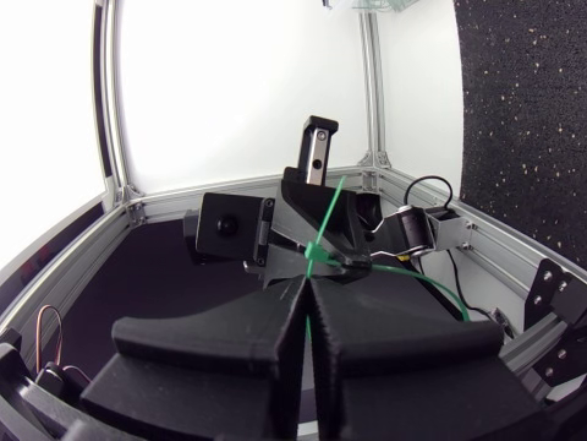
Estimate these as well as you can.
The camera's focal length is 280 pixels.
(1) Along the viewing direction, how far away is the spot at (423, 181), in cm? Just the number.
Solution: 58.6
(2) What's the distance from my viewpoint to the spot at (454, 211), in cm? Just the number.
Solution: 43.8
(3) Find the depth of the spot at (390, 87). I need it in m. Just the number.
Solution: 0.645
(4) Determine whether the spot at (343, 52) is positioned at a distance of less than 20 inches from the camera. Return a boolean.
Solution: false
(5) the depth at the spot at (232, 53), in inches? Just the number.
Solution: 25.3
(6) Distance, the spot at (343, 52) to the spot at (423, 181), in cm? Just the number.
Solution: 43.1
